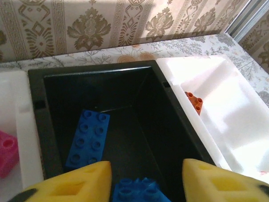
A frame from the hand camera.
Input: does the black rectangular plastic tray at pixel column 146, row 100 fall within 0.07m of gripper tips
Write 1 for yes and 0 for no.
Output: 0
